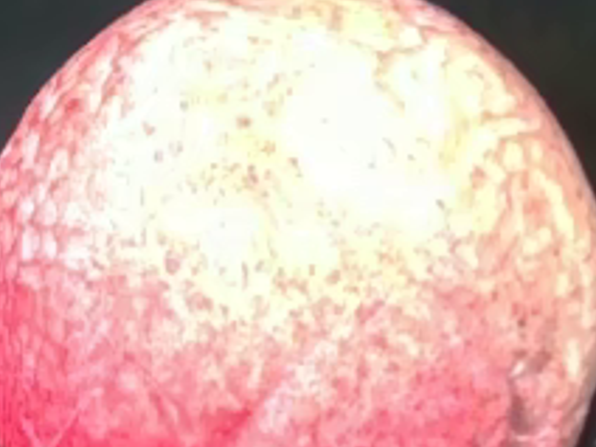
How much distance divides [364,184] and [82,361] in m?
0.031

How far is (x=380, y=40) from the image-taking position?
0.300ft

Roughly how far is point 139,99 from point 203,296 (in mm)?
21

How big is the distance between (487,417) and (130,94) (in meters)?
0.046

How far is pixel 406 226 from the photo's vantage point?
0.084 m

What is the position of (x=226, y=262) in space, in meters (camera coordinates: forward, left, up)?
(0.081, 0.007, -0.004)

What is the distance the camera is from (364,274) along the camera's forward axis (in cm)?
8.2

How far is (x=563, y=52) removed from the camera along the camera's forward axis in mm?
146

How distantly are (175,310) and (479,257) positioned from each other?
2.8 cm

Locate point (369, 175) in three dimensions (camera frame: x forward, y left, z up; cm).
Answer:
(8.5, -0.6, 0.4)

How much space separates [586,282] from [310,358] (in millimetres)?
32

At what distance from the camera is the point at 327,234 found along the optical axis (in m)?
0.082

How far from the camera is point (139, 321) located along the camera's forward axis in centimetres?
8.2

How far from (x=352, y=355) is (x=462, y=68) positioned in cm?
3.1

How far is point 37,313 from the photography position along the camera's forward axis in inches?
3.40

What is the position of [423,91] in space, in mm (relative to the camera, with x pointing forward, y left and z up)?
(89, -12, 12)

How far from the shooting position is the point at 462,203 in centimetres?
8.6

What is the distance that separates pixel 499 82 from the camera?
0.311ft
